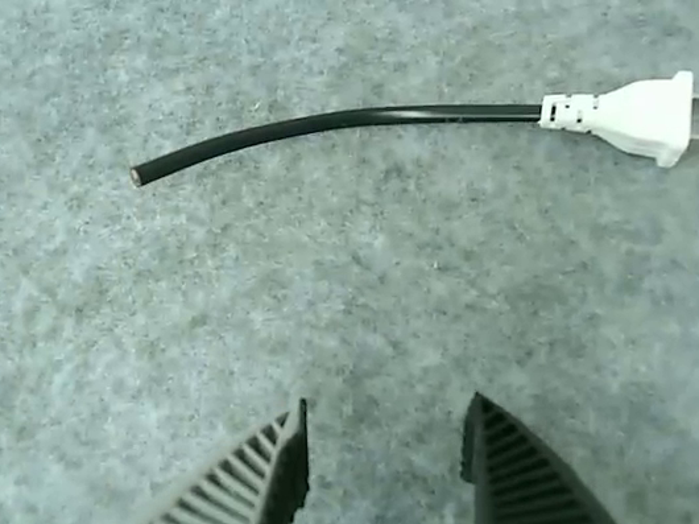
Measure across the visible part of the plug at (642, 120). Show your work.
Real size ≈ 2.1 cm
Edges: (635, 82), (649, 156)
Apparent size = √((649 − 635)² + (156 − 82)²) = 75 px
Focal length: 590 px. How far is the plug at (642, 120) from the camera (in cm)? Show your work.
Depth = focal length × real size / apparent size = 590 × 2.1 / 75 = 16.5 cm
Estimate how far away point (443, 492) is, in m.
0.148
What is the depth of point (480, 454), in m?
0.108
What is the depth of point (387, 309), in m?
0.166
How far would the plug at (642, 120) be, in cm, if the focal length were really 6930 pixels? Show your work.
Depth = focal length × real size / apparent size = 6930 × 2.1 / 75 = 194.0 cm
